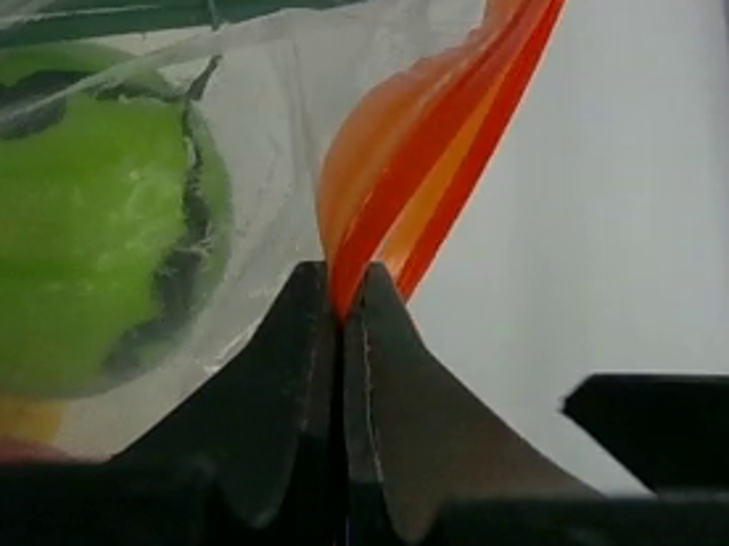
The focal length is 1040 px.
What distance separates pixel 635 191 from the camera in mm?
674

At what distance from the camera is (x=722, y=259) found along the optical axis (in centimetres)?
75.6

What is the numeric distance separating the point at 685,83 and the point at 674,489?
0.764 m

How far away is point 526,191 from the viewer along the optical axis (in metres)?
0.581

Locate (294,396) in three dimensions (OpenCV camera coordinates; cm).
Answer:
(-0.6, 1.1, 9.6)

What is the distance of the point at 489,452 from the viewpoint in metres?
0.084

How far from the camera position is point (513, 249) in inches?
22.27

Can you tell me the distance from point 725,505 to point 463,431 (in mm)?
53

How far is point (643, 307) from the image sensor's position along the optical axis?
2.177 ft

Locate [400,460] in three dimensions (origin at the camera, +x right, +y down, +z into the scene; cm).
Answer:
(0.3, 1.4, 8.1)

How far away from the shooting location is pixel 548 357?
0.577m

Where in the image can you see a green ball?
(51,212)

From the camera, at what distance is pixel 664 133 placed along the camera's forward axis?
2.341ft

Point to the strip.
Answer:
(466,91)
